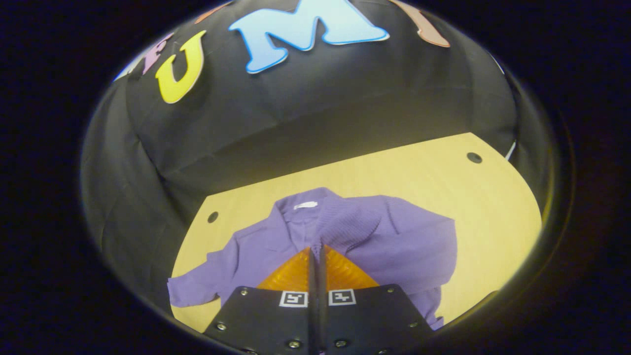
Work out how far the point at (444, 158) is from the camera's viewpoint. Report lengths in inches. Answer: I'd say 13.1 in.
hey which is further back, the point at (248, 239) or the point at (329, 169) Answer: The point at (329, 169).
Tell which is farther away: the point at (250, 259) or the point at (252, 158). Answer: The point at (252, 158), it's more distant.
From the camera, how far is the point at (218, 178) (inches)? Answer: I'd estimate 20.8 in.
